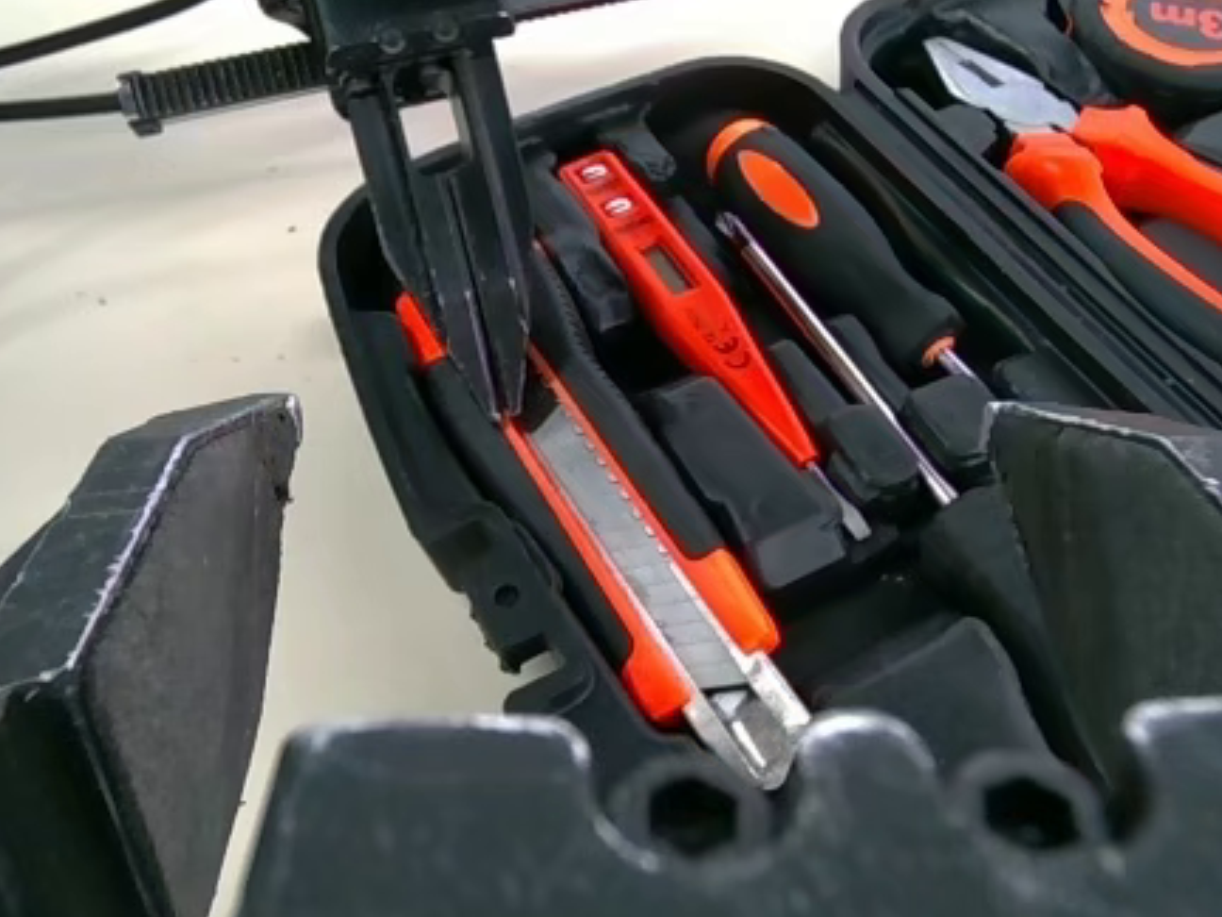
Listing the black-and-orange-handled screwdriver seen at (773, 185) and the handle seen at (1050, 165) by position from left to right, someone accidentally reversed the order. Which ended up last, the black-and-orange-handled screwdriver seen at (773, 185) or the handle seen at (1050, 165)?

The black-and-orange-handled screwdriver

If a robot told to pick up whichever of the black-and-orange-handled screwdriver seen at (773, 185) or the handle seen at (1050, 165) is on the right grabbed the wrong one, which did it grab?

The black-and-orange-handled screwdriver

